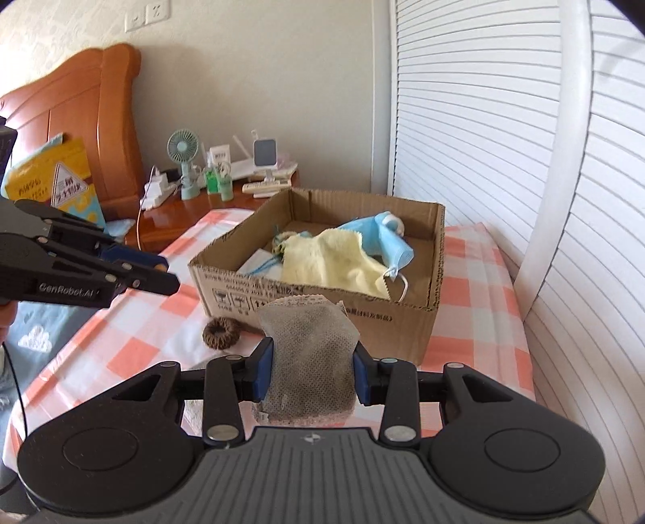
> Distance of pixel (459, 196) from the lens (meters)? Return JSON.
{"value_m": 0.580}
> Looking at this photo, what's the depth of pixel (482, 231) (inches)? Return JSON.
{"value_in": 18.8}
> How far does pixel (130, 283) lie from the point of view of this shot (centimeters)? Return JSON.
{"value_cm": 16.2}
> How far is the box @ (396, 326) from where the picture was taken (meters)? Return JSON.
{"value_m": 0.245}
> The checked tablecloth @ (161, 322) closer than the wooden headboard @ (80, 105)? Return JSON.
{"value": true}
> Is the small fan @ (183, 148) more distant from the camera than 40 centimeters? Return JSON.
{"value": true}
